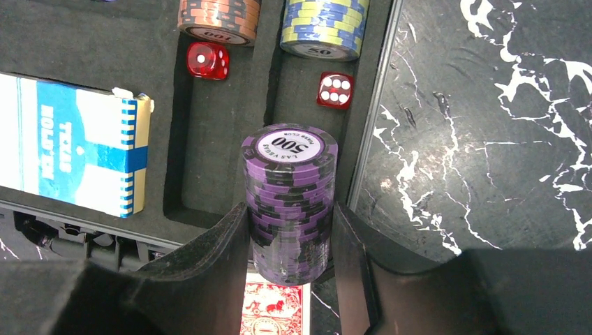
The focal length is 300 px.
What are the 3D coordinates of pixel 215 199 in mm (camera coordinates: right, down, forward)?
(-52, 19, 193)

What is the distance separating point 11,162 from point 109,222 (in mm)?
63

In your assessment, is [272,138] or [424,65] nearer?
[272,138]

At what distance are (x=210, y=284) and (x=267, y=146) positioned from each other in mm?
61

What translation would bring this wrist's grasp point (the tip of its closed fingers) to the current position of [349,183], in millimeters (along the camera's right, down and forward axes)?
(30, -12, 11)

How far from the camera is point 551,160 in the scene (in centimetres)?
19.2

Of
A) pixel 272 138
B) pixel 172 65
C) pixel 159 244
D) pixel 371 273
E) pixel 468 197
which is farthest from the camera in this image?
pixel 468 197

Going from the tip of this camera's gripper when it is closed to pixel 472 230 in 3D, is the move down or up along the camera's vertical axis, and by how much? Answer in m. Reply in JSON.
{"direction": "down", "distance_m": 0.022}

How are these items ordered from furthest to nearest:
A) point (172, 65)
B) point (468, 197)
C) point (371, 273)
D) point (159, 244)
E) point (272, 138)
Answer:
point (468, 197) → point (159, 244) → point (172, 65) → point (272, 138) → point (371, 273)

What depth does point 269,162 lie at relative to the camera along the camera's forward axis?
0.11 metres

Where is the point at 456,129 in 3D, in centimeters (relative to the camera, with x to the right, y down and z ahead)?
(10.4, -2.7, 19.6)

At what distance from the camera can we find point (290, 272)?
5.44 inches

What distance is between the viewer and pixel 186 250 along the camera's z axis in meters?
0.09

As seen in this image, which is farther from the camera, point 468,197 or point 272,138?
point 468,197

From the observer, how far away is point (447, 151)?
0.653 ft

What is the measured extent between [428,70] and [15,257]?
36.7 centimetres

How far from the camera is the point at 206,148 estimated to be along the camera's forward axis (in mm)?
187

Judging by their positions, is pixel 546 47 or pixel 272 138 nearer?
pixel 272 138

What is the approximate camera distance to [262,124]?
0.517 ft

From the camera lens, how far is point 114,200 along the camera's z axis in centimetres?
16.3

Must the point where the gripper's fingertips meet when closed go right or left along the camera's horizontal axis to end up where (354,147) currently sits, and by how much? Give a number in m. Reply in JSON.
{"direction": "right", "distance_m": 0.032}

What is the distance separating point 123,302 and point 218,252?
4.3 cm

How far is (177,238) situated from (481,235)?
0.653 ft

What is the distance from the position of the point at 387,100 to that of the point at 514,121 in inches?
3.16

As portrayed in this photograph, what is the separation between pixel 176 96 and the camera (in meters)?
0.17

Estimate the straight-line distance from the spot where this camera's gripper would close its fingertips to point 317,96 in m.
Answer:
0.06

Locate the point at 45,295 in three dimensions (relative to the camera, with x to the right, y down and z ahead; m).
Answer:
(-0.026, 0.013, 0.031)
